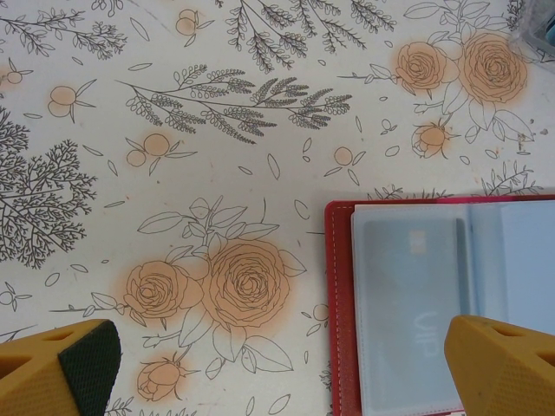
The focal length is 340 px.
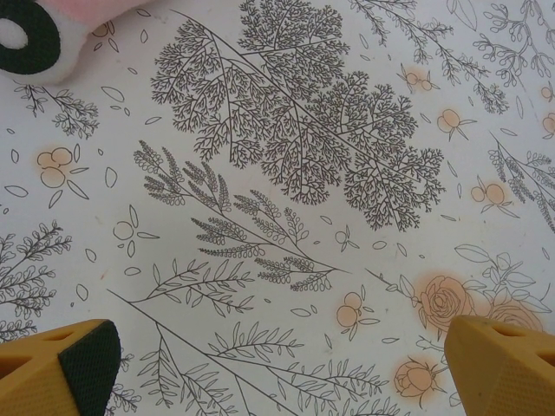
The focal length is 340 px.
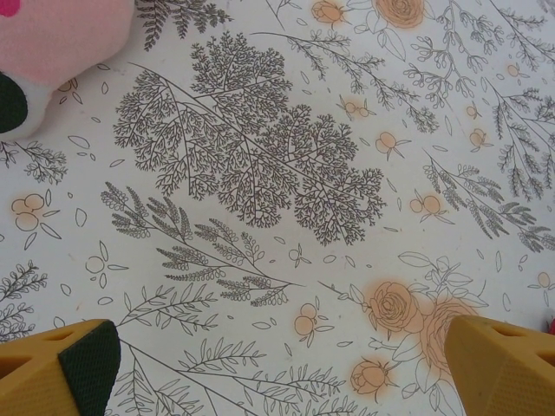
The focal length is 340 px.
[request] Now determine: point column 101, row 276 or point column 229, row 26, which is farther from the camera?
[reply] point column 229, row 26
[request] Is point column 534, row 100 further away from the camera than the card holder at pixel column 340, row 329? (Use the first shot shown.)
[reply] yes
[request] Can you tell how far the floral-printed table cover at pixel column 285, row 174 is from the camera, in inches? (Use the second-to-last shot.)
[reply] about 6.5 inches
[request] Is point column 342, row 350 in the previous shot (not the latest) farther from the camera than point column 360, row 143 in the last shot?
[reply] no
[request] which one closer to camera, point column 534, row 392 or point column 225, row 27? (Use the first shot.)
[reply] point column 534, row 392
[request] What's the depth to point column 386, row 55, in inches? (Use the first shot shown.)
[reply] about 6.9 inches
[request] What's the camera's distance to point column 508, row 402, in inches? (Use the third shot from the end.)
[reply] about 2.7 inches
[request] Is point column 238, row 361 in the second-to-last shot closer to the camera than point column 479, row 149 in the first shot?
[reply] yes
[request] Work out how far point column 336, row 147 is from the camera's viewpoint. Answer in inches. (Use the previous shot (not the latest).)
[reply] about 6.7 inches
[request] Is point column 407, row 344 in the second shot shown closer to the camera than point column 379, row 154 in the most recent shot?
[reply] yes
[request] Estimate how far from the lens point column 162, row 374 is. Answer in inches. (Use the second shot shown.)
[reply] about 5.5 inches
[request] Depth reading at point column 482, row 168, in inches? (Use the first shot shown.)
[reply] about 7.0 inches
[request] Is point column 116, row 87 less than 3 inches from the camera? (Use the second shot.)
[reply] no
